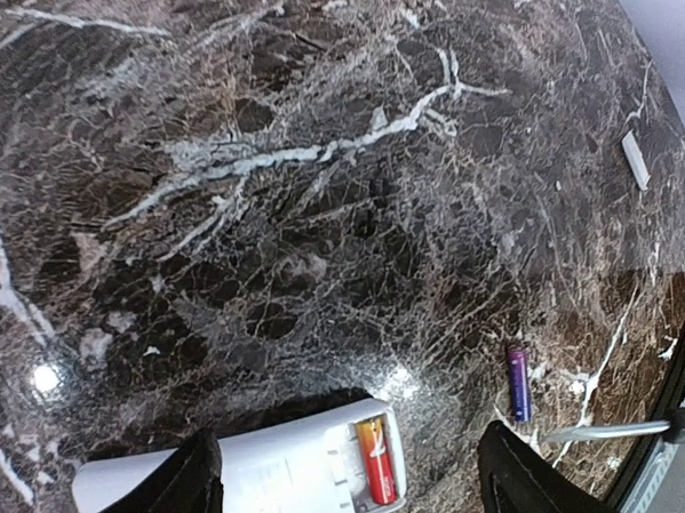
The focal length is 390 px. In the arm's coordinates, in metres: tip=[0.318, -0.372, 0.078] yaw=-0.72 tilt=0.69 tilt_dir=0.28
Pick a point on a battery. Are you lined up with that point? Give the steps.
Battery: at (518, 382)
Going straight down, the gripper lands at: (289, 397)
Error right in the picture ≈ 0.127 m
Error up in the picture ≈ -0.011 m (measured in the arm's xy plane; from this camera angle, the point appears above the landing spot)
Picture right, in the arm's axes = (cos(yaw), sin(yaw)) = (cos(-0.72), sin(-0.72)) = (0.752, -0.659)
Picture up, in the arm's axes = (-sin(yaw), cos(yaw)) = (0.659, 0.752)
Move = error right × picture right + error up × picture up = 0.127 × (0.752, -0.659) + (-0.011) × (0.659, 0.752) = (0.088, -0.092) m
Target = tip + move = (0.318, -0.372) + (0.088, -0.092) = (0.406, -0.464) m
Length of the move = √(0.088² + (-0.092)²) = 0.127 m
Lined up (within 0.02 m)? 0.127 ≥ 0.02, so no
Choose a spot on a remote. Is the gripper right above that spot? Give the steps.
Remote: at (262, 474)
Going straight down, the gripper lands at: (289, 397)
Error right in the picture ≈ -0.016 m
Error up in the picture ≈ -0.026 m
Picture right, in the arm's axes = (cos(yaw), sin(yaw)) = (cos(-0.72), sin(-0.72)) = (0.752, -0.659)
Picture up, in the arm's axes = (-sin(yaw), cos(yaw)) = (0.659, 0.752)
Move = error right × picture right + error up × picture up = -0.016 × (0.752, -0.659) + (-0.026) × (0.659, 0.752) = (-0.029, -0.009) m
Target = tip + move = (0.318, -0.372) + (-0.029, -0.009) = (0.289, -0.381) m
Length of the move = √((-0.029)² + (-0.009)²) = 0.030 m
Lined up (within 0.02 m)? 0.030 ≥ 0.02, so no
